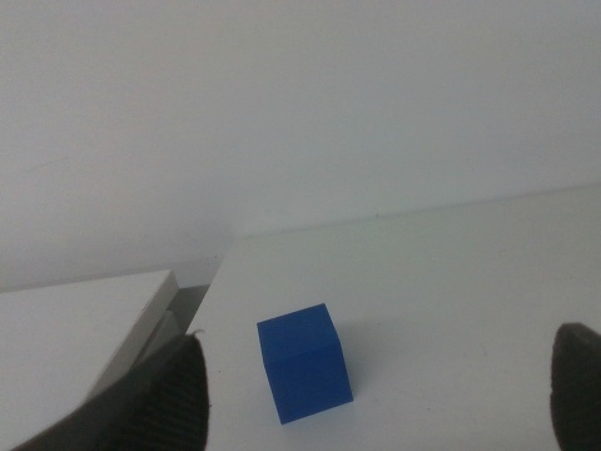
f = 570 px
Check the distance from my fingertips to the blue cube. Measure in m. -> 0.254 m.
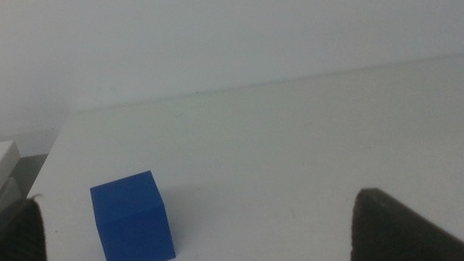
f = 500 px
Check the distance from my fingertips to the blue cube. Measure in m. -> 0.257 m.
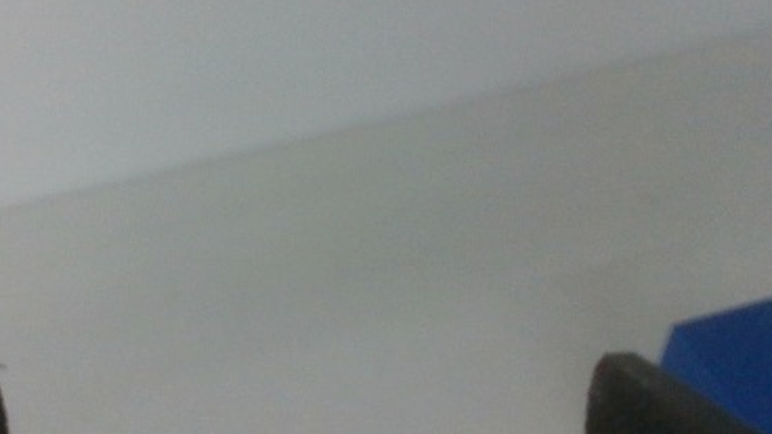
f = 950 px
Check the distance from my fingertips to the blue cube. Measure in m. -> 0.324 m.
